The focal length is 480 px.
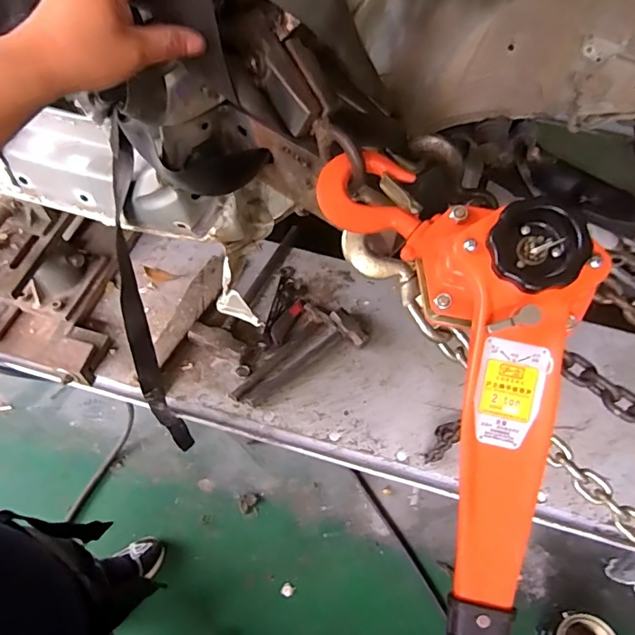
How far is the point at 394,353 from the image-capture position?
1.126 meters

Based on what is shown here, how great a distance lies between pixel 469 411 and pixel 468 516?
0.086 m

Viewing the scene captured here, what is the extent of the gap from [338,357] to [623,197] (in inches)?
25.72

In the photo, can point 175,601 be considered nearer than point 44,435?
Yes

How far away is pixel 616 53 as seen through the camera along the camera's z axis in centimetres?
69.6

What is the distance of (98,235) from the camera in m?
1.273

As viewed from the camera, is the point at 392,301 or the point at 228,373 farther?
the point at 392,301

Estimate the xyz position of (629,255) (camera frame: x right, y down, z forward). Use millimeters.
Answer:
(1062, -208, 1694)

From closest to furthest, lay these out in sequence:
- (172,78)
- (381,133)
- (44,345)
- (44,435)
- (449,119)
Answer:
(172,78) → (381,133) → (449,119) → (44,345) → (44,435)

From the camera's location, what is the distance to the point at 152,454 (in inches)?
57.62

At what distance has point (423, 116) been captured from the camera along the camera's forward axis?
2.849 ft

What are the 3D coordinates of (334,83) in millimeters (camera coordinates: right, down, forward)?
(21, -297, 642)

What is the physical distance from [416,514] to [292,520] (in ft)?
1.198

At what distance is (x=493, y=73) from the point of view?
0.800 m

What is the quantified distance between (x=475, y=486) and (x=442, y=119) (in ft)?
2.249

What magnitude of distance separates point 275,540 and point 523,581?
719mm

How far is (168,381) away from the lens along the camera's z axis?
3.466ft

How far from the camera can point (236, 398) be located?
1.036m

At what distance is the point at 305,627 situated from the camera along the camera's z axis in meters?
1.239

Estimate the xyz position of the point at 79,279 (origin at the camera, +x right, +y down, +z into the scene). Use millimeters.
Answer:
(-571, -88, 1157)

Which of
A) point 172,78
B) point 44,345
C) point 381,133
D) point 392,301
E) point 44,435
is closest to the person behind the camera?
point 172,78

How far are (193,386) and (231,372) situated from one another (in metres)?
0.087

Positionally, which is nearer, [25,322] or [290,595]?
[25,322]
